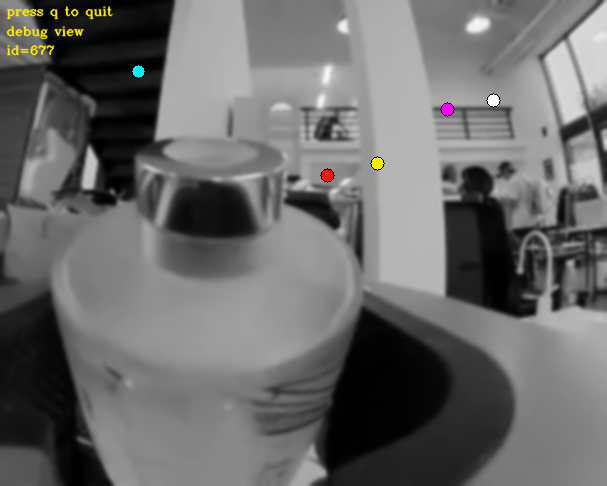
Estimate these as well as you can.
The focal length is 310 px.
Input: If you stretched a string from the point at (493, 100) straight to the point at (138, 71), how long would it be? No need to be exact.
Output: 6.5 meters
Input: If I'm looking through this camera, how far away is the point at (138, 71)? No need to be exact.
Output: 2.0 meters
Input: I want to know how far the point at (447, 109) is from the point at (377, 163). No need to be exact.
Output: 6.1 meters
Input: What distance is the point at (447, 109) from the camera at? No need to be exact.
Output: 5.9 meters
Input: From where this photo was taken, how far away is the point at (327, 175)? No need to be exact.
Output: 6.2 meters
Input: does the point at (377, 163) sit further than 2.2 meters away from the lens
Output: No
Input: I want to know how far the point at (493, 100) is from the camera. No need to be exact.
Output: 5.7 meters
